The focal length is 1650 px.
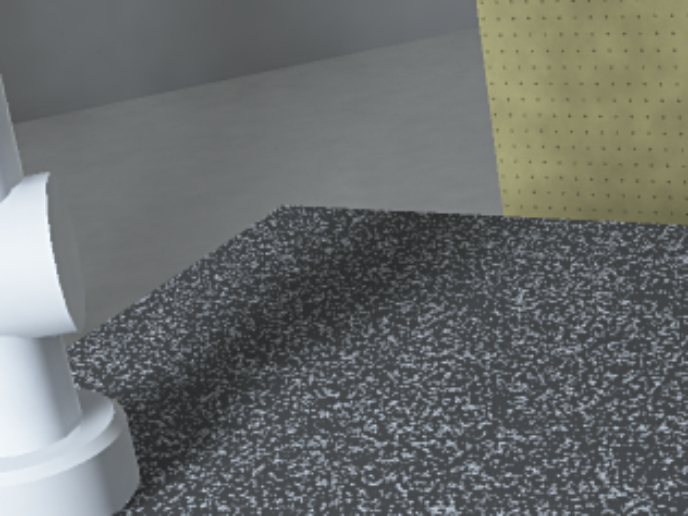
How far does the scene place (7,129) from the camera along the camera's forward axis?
0.619 m

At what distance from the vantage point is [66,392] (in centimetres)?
64.6

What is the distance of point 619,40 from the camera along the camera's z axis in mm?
1151

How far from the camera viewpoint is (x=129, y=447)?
66.0 cm

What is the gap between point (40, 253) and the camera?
60.5 centimetres

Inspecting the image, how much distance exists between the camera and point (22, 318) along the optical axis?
61.4 centimetres
